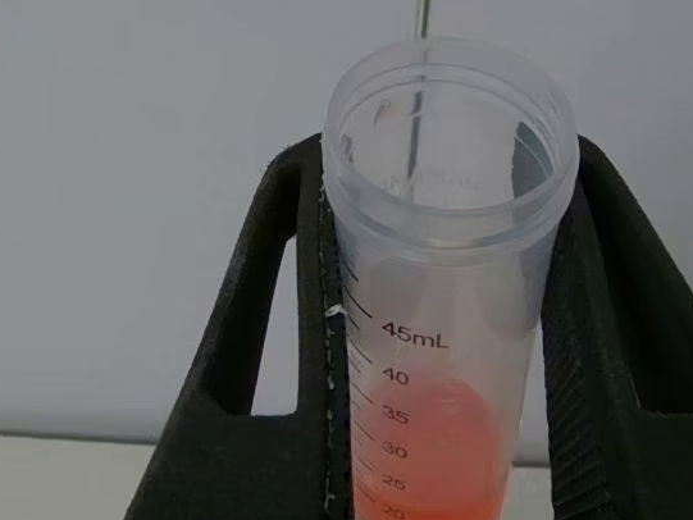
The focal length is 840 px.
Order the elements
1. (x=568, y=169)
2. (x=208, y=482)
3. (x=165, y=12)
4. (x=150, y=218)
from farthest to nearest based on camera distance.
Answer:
(x=150, y=218)
(x=165, y=12)
(x=568, y=169)
(x=208, y=482)

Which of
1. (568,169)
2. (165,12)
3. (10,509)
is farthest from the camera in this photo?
(10,509)

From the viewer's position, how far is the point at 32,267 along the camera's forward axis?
14.58 inches

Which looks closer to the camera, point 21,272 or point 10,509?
point 21,272

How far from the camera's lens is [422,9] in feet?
0.950

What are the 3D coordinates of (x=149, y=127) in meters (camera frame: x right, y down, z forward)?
(-0.077, -0.052, 0.324)

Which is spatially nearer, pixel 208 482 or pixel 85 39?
pixel 208 482

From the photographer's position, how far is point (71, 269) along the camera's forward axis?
0.371 meters

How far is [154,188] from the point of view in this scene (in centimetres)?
34.2

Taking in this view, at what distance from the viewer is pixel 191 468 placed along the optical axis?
3.16 inches

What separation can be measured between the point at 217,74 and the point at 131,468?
0.212 m

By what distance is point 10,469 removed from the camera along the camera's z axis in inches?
16.47

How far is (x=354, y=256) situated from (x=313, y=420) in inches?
1.18

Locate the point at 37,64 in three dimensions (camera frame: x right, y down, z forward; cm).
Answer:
(-11.5, -7.3, 30.8)

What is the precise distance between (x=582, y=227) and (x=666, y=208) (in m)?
0.258

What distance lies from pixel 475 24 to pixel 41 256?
210 mm

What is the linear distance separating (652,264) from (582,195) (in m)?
0.016

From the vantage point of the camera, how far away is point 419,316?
0.110m

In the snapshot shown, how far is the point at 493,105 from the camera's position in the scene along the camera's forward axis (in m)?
0.119

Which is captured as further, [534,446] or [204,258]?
[534,446]

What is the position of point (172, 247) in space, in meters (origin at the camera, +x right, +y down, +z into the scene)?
(-0.075, -0.006, 0.361)

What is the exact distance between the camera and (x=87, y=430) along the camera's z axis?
439 mm

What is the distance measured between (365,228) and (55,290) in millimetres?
304
